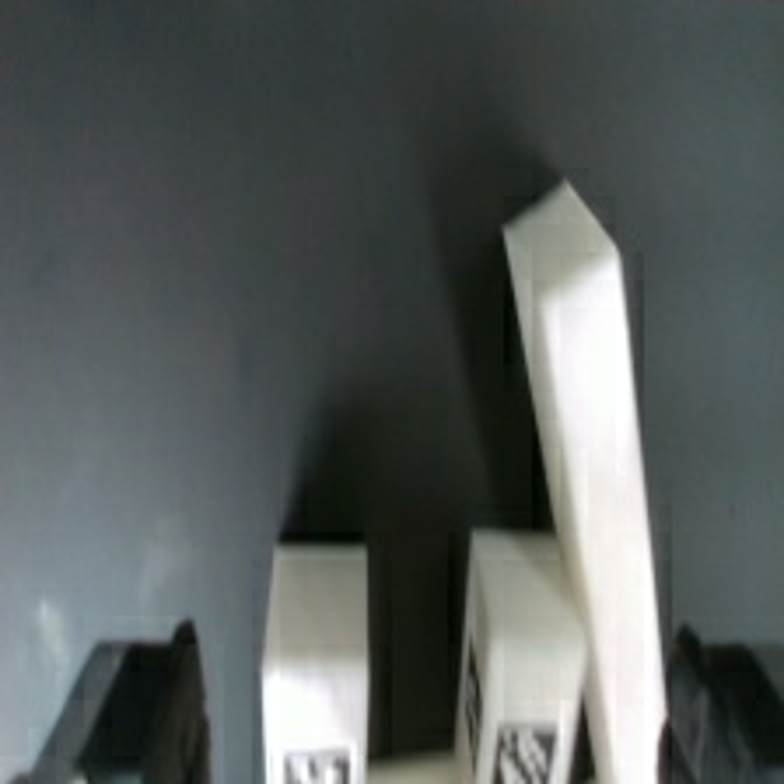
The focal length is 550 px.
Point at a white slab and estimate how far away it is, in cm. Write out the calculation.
Pixel: (313, 670)
Edges: (264, 665), (365, 665)
Size in the image = 365 - 264 = 101 px
True size ~ 2.9 cm
Distance from the camera = focal length * true size / size in the image = 550 * 2.9 / 101 = 15.8 cm
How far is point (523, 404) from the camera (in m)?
0.183
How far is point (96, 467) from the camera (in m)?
0.168
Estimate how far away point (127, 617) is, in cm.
18.3
